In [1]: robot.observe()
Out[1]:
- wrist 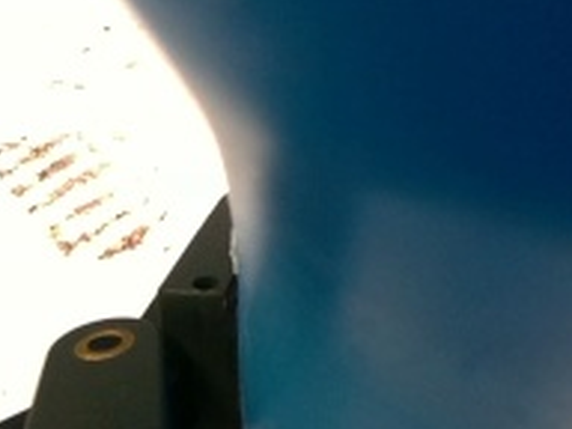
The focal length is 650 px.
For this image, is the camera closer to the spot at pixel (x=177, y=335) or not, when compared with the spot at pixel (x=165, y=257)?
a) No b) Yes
b
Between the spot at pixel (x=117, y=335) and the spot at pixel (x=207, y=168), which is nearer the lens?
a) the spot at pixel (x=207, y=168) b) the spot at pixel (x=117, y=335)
b
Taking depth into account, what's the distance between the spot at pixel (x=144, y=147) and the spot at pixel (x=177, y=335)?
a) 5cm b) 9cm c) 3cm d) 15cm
d
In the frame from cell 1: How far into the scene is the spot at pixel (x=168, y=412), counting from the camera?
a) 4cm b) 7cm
b
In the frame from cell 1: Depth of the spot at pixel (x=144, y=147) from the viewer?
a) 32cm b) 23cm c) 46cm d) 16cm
b
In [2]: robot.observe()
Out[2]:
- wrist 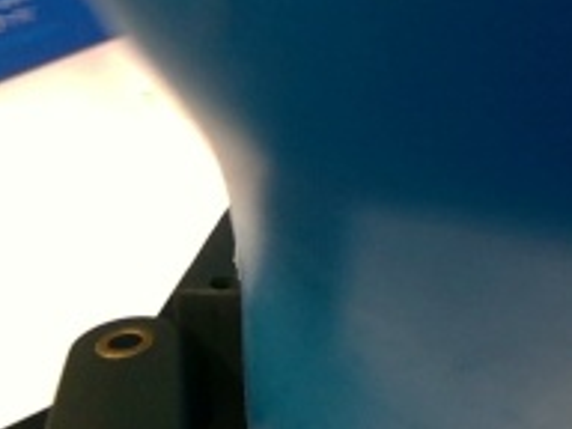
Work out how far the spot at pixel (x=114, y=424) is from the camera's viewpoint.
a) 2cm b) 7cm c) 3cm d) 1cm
b
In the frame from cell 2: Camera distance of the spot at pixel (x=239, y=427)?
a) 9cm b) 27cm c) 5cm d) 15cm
a
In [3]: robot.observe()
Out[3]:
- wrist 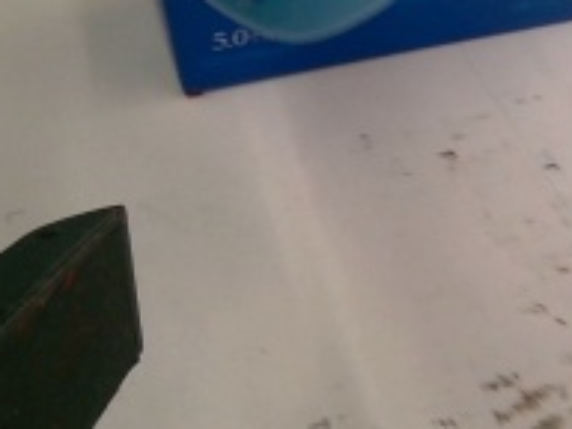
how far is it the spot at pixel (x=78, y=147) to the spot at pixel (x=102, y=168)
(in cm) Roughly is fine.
2cm
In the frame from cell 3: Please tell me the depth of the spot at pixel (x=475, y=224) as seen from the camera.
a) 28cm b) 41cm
a
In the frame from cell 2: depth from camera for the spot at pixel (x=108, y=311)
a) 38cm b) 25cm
b
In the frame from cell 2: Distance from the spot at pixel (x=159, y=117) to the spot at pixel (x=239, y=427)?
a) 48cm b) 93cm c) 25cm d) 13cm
c
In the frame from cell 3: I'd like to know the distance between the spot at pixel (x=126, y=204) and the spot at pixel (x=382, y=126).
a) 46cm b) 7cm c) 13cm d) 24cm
c
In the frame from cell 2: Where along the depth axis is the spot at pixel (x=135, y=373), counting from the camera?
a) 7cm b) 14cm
a
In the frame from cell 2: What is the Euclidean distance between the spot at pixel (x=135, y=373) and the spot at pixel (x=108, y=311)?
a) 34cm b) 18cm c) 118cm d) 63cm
b
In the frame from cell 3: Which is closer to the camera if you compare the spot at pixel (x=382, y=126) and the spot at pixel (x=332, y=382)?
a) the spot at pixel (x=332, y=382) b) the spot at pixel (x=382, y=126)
a
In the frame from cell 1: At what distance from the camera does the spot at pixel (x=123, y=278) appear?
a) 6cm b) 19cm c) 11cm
b
